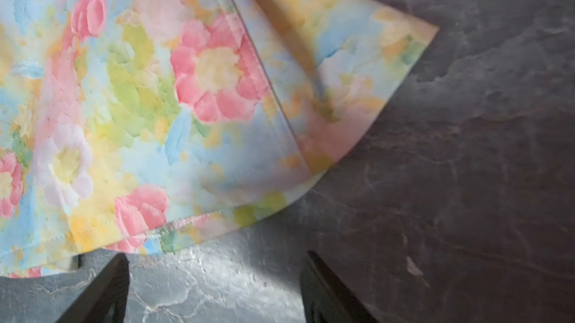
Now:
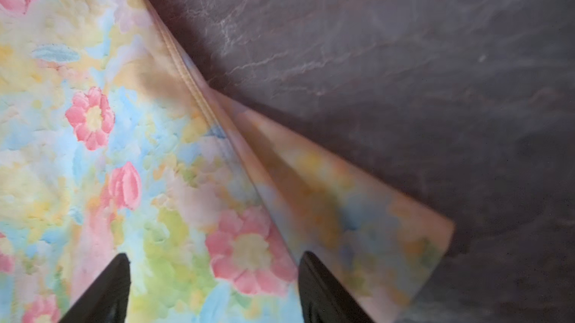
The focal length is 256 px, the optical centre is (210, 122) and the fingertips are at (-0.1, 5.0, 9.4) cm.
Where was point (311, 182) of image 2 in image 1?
[292, 14]
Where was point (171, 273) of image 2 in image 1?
[136, 99]
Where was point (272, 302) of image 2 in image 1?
[233, 128]
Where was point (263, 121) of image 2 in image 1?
out of view
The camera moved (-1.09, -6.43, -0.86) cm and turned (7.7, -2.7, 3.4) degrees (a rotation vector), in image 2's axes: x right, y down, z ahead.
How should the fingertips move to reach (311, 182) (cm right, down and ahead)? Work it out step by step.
In image 1: (292, 14)
Lens distortion: small
Corrected for the turn = (292, 14) rotated by (-7.7, 2.7, -3.4) degrees = (296, 46)
Disparity in y = 46 − 182 = -136 px
Pixels from centre = 46 − 122 = -76 px
Depth = (focal length × move down − pixels from centre × move ahead) / disparity = (256 × (-6.43) − (-76) × (-0.86)) / (-136) = (-1646.08 − 65.36) / (-136) = -1711.44 / (-136) = 12.6 cm
Right of the camera ≈ 5.0 cm
Down from the camera ≈ 2.8 cm
Offset = (right, down, depth) − fingertips = (5.0, 2.8, 12.6) − (-0.1, 5.0, 9.4) = (5.1, -2.2, 3.2) cm
Between the fingers? no
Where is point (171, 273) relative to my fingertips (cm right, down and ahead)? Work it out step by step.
In image 1: (136, 99)
Lens distortion: small, but non-square pixels can throw off triangulation
Depth by eye ≈ 15.4 cm
Right of the camera ≈ -2.4 cm
Down from the camera ≈ 8.5 cm
Offset = (right, down, depth) − fingertips = (-2.4, 8.5, 15.4) − (-0.1, 5.0, 9.4) = (-2.3, 3.5, 6.0) cm
Between the fingers? no
